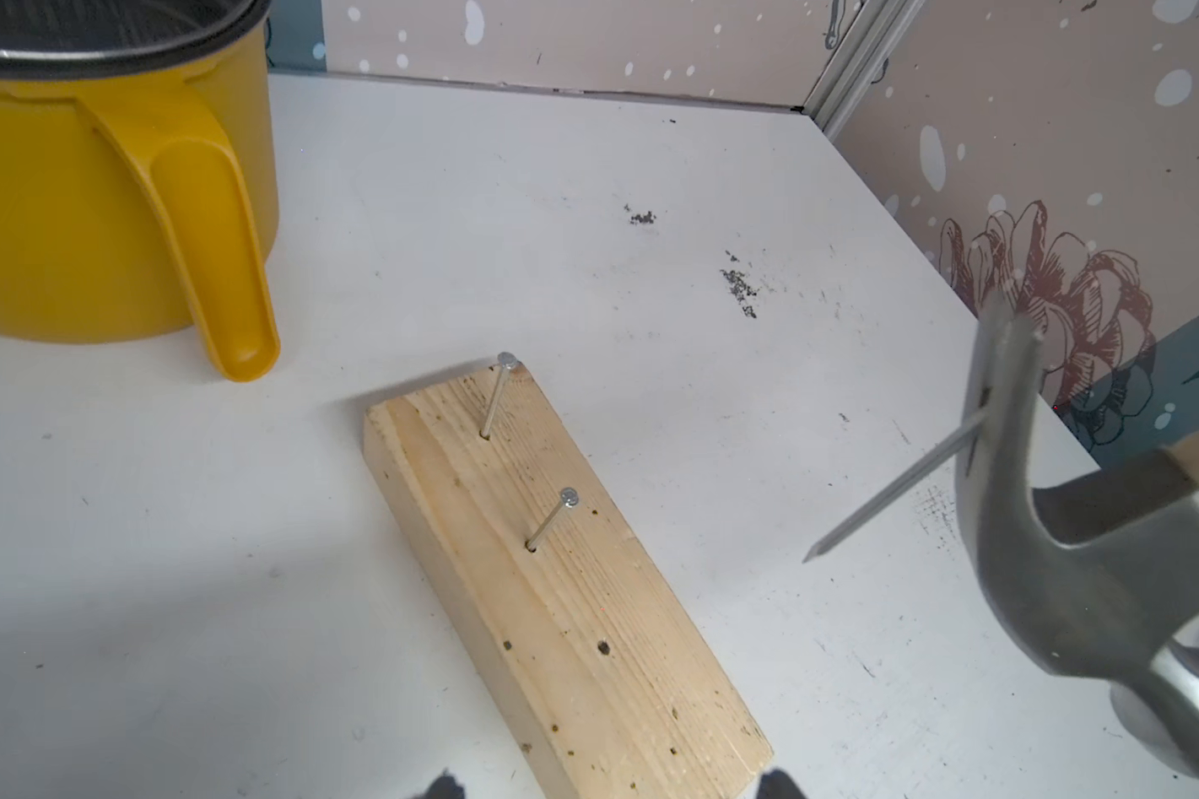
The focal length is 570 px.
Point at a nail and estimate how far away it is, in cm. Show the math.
Pixel: (507, 365)
Endpoints: (488, 439), (510, 353)
Size in pixels = √((510 - 488)² + (439 - 353)²) = 89 px
True size ≈ 4.1 cm
Distance = focal length · true size / size in pixels = 570 · 4.1 / 89 = 26.3 cm
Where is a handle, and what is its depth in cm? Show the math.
Pixel: (159, 122)
Endpoints: (164, 238), (247, 195)
Size in pixels = √((247 - 164)² + (238 - 195)²) = 93 px
True size ≈ 2.9 cm
Distance = focal length · true size / size in pixels = 570 · 2.9 / 93 = 17.8 cm
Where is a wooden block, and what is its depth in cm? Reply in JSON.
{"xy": [637, 734], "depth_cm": 21.6}
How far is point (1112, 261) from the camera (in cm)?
52.3
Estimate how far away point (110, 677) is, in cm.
19.9
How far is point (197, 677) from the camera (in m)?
0.208
